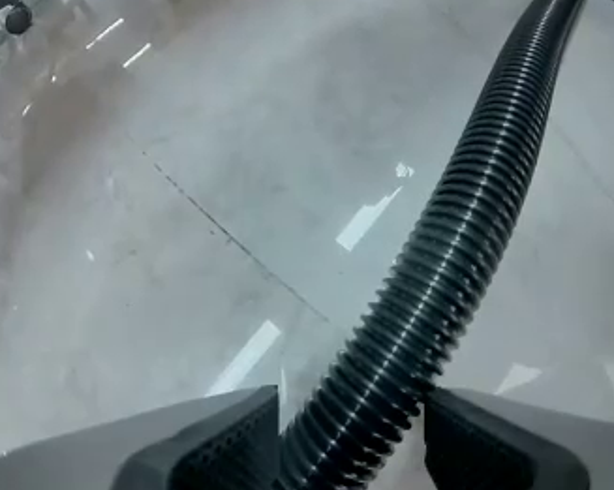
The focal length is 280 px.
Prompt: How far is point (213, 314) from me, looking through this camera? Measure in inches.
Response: roughly 5.2in

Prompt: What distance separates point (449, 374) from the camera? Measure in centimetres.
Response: roughly 10.0cm

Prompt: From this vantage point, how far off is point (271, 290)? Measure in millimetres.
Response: roughly 129mm

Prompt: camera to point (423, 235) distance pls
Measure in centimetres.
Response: roughly 9.0cm

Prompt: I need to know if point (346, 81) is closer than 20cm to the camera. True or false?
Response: true

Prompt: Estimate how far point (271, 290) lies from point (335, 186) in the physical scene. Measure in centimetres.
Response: roughly 5.8cm

